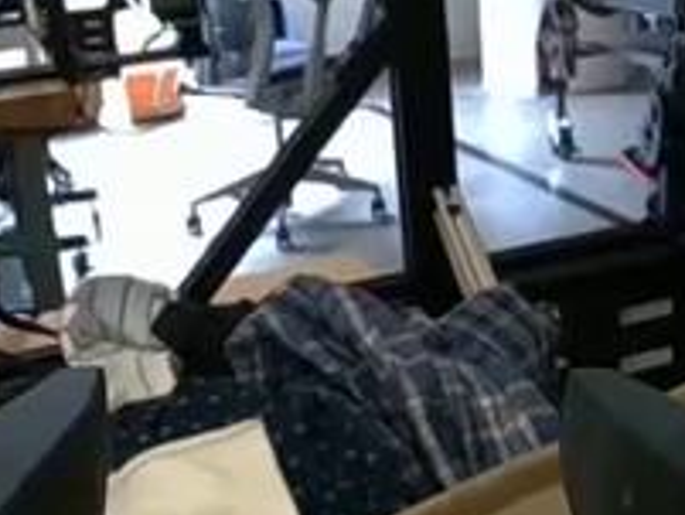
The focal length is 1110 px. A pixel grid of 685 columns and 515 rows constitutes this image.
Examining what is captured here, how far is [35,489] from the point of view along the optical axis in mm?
77

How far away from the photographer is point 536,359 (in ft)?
2.112

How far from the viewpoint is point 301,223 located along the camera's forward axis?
3.542 m

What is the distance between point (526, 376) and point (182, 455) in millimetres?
191

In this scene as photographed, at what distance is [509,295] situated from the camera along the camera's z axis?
2.200 feet

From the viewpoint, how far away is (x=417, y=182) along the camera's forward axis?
79.6cm

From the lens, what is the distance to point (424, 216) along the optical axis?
805 mm

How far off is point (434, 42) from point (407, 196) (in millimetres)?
111

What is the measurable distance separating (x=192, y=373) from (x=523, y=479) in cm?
41.7

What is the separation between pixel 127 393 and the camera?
0.607m

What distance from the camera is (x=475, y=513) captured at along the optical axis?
0.828 ft

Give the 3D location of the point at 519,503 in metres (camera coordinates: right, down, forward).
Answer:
(0.040, 0.056, 0.258)

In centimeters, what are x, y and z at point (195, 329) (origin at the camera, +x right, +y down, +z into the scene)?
(-8.9, 4.3, 65.8)

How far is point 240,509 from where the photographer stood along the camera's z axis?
0.469 meters

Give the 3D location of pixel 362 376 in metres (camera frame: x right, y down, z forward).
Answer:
(0.009, 0.061, 0.571)
